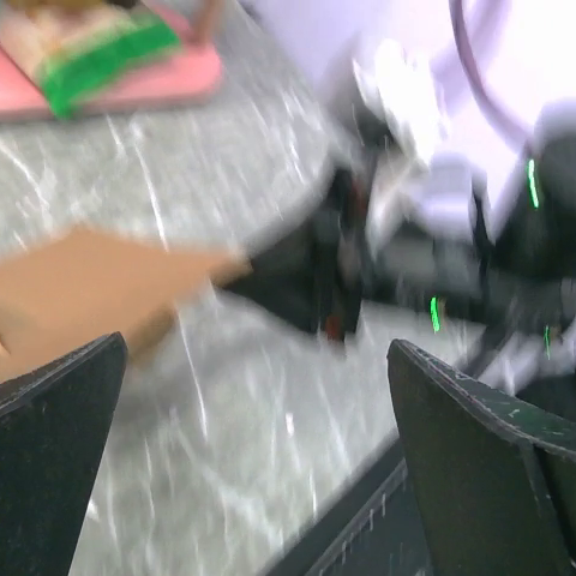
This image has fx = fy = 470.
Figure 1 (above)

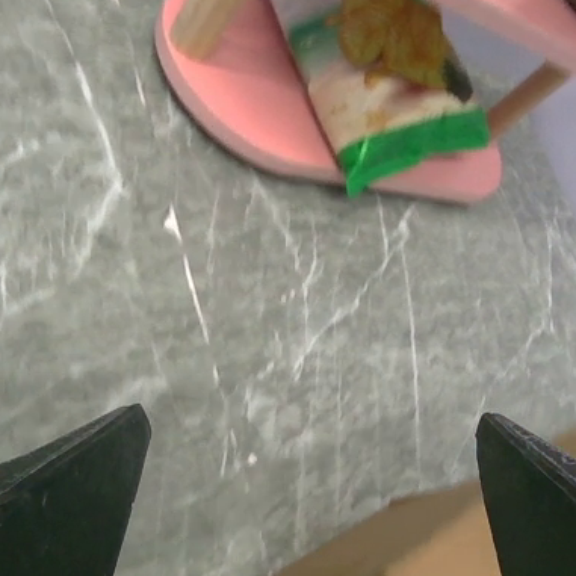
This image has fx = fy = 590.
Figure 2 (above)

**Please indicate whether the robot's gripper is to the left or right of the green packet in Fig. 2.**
left

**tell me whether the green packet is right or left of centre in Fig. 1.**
left

